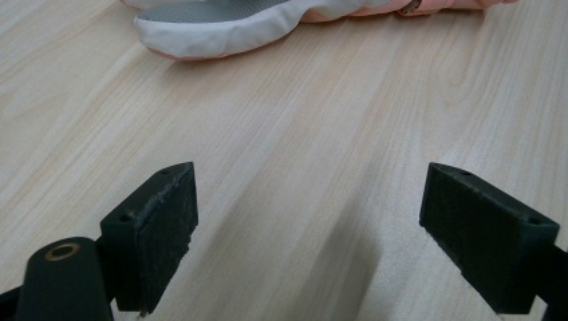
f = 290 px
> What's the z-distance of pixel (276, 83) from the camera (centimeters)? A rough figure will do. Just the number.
15
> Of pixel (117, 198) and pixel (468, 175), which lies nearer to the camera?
pixel (468, 175)
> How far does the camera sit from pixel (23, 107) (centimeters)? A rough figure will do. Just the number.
14
